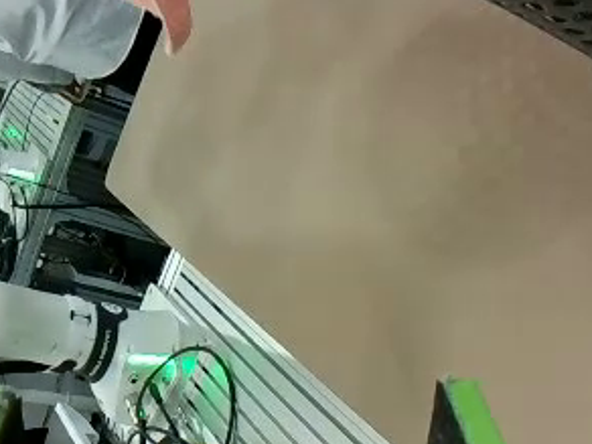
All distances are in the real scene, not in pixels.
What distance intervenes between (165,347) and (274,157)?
0.46 m

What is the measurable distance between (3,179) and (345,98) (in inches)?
75.07

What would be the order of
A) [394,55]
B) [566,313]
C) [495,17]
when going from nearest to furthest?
[566,313]
[495,17]
[394,55]

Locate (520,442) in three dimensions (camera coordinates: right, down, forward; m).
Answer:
(0.164, 0.157, 0.497)

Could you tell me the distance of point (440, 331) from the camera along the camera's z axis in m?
0.58

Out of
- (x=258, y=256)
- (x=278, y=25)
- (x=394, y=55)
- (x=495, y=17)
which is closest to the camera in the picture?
(x=495, y=17)

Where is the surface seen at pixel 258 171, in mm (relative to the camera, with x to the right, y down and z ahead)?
(-43, -59, 858)

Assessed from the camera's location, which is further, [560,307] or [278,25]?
[278,25]

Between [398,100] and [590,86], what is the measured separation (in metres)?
0.22

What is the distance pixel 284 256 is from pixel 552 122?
33.3cm

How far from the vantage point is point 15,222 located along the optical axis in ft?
7.67

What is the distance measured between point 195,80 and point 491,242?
61.2 centimetres

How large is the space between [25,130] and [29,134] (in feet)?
0.20

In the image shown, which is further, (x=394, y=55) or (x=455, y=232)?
(x=394, y=55)

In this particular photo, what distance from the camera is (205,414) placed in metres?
1.06

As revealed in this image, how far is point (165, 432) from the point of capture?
1.12 meters

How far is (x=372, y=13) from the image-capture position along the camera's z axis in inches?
30.08

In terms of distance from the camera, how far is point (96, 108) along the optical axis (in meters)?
2.11

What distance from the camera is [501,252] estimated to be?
559 mm

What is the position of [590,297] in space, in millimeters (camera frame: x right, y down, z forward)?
(208, 53, 486)

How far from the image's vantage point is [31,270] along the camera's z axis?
7.289 ft

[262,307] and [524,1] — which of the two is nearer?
[524,1]

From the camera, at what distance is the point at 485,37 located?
0.62 meters
